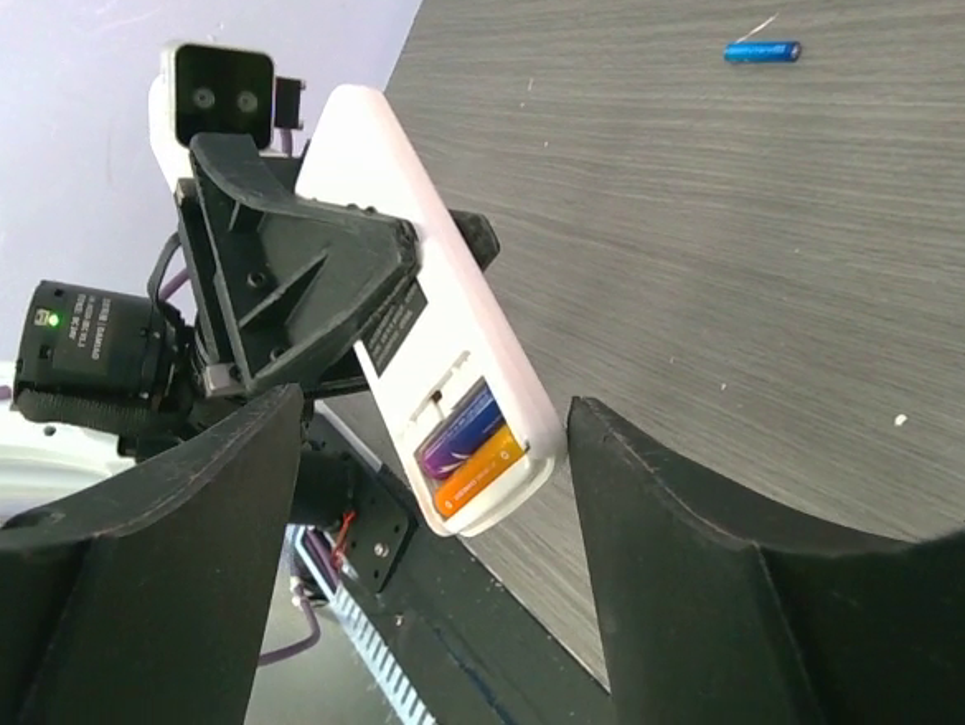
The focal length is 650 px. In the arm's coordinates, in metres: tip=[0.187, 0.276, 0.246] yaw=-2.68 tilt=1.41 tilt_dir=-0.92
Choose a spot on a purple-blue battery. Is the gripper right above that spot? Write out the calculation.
Purple-blue battery: at (477, 418)
Spot straight below the gripper: (479, 419)
Gap right in the picture ~ -0.002 m
Gap up in the picture ~ 0.001 m
Picture right, in the arm's axes = (cos(yaw), sin(yaw)) = (cos(-2.68), sin(-2.68)) = (-0.895, -0.445)
Picture up, in the arm's axes = (-sin(yaw), cos(yaw)) = (0.445, -0.895)
Move = gap right * picture right + gap up * picture up = -0.002 * (-0.895, -0.445) + 0.001 * (0.445, -0.895) = (0.002, 0.000) m
Goal = tip + move = (0.187, 0.276) + (0.002, 0.000) = (0.189, 0.276) m
Distance to move = sqrt(0.002**2 + 0.000**2) = 0.002 m
Lined up (within 0.02 m)? 0.002 < 0.02, so yes
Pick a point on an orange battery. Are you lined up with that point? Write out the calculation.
Orange battery: at (502, 451)
Spot straight below the gripper: (479, 419)
Gap right in the picture ~ 0.004 m
Gap up in the picture ~ -0.008 m
Picture right, in the arm's axes = (cos(yaw), sin(yaw)) = (cos(-2.68), sin(-2.68)) = (-0.895, -0.445)
Picture up, in the arm's axes = (-sin(yaw), cos(yaw)) = (0.445, -0.895)
Move = gap right * picture right + gap up * picture up = 0.004 * (-0.895, -0.445) + (-0.008) * (0.445, -0.895) = (-0.007, 0.005) m
Goal = tip + move = (0.187, 0.276) + (-0.007, 0.005) = (0.180, 0.281) m
Distance to move = sqrt((-0.007)**2 + 0.005**2) = 0.009 m
Lined up (within 0.02 m)? 0.009 < 0.02, so yes
